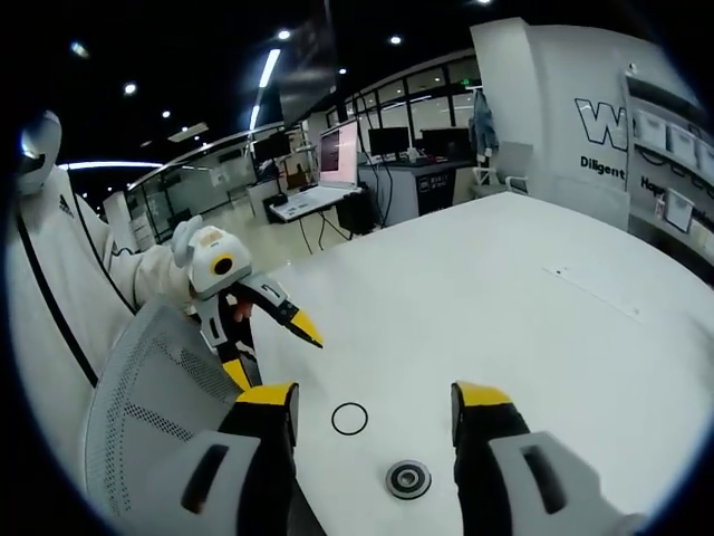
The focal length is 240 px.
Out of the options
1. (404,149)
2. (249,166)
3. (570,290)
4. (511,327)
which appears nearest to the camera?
(511,327)

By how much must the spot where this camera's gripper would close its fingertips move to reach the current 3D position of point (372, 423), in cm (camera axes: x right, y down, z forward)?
(-0.1, 10.9, 10.6)

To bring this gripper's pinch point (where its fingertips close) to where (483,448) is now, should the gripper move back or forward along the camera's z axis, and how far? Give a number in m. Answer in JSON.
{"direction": "back", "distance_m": 0.075}

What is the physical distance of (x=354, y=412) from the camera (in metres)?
0.247

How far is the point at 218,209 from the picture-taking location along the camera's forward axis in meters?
4.560

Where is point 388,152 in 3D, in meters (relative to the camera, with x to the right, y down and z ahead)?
(0.228, -1.425, 2.503)

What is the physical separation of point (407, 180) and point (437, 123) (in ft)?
6.858

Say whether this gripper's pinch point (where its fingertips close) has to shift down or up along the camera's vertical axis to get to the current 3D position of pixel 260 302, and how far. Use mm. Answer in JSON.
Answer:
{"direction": "up", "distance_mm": 28}

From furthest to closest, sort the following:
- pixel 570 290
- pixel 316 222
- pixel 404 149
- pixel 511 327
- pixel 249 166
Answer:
pixel 249 166
pixel 316 222
pixel 404 149
pixel 570 290
pixel 511 327

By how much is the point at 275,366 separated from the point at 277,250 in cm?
253.7

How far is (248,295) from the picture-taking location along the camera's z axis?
264 millimetres

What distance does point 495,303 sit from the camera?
0.365 meters

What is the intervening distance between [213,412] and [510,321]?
1.437ft

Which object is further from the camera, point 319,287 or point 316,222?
point 316,222

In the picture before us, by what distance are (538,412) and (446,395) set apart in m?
0.122

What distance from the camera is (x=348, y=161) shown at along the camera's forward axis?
71.7 cm

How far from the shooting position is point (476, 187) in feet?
7.145

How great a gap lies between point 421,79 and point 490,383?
174.04 inches

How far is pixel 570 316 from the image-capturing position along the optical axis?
29.3 cm

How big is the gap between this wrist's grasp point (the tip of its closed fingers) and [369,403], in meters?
0.161

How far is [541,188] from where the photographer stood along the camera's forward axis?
168.5 cm

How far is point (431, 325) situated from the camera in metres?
0.353

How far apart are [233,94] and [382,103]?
2891mm

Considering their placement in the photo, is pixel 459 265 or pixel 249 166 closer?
pixel 459 265

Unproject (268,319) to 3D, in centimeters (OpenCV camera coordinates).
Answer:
(-19.4, 8.8, 41.9)

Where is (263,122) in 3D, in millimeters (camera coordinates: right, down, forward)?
(-2468, -3556, 4292)

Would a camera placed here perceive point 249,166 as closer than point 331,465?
No
